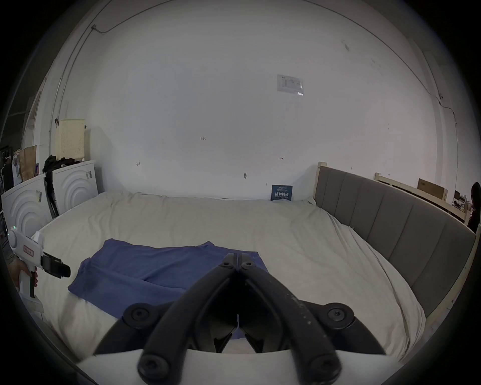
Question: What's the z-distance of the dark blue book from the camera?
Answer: about 1149 millimeters

